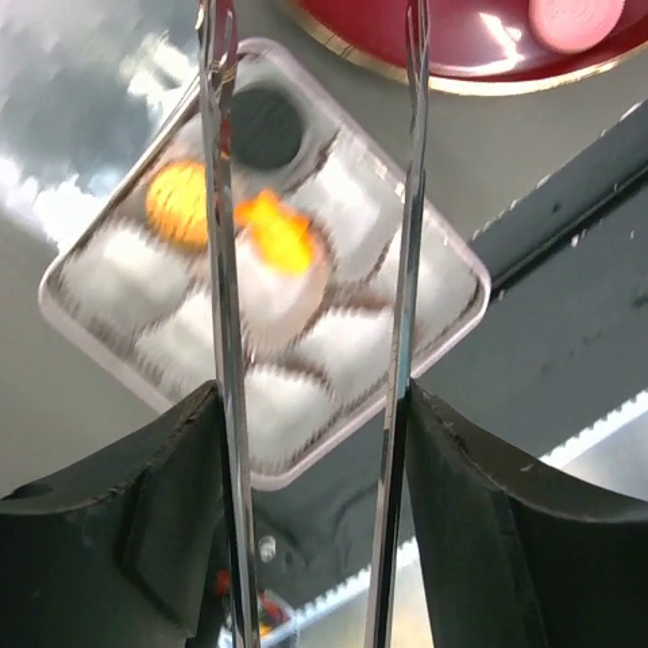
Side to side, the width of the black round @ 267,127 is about 4 centimeters.
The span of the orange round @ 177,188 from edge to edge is 3 centimeters.
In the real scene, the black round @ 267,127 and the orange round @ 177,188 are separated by 6 centimeters, point to point.
